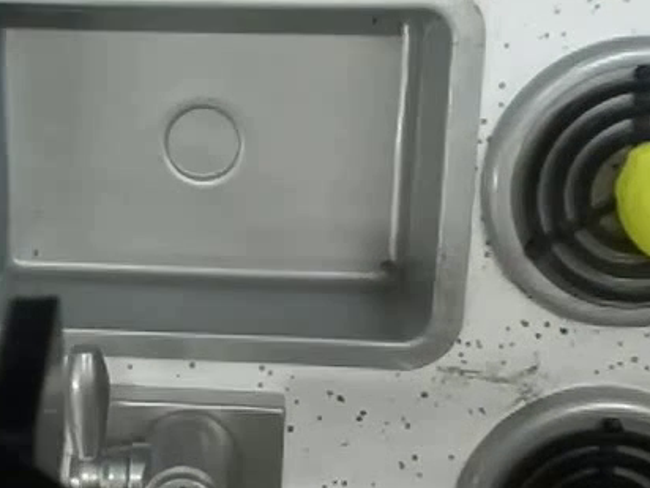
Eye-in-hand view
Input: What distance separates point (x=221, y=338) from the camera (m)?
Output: 0.560
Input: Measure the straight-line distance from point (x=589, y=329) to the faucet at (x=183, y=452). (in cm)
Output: 20.1
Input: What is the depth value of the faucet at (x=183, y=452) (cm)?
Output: 52.0
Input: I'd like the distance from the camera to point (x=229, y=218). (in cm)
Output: 60.7
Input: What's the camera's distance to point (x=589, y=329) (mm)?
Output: 569
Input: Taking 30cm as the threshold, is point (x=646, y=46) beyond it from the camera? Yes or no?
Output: yes
